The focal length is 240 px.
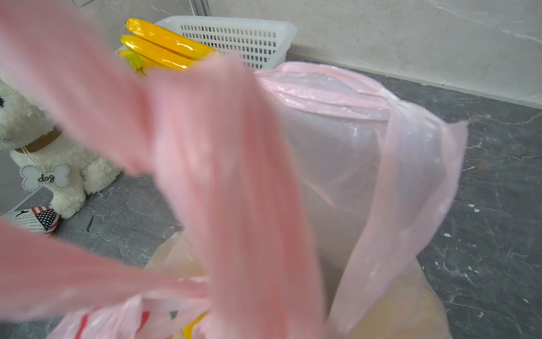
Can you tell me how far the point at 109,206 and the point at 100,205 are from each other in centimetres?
1.7

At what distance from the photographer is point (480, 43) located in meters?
0.405

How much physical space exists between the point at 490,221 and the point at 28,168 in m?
0.603

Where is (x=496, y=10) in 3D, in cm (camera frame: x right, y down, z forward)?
(32.1, -21.1, 37.4)

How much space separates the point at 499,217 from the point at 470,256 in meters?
0.064

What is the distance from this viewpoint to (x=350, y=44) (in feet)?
1.703

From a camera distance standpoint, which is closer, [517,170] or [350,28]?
[517,170]

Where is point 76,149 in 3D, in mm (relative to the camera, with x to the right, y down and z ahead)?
(-296, -28, 353)

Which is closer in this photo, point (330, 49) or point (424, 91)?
point (424, 91)

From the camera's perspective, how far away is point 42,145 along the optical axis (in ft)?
1.059

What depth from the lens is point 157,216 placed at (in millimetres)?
363

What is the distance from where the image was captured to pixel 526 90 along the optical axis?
411 millimetres

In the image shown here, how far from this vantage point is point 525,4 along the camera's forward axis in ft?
1.167

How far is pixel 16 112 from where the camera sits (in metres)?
0.282

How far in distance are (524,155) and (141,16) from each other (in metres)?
0.753

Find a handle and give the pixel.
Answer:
(241, 192)

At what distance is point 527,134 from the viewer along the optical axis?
35.8cm

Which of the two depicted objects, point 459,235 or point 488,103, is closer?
point 459,235
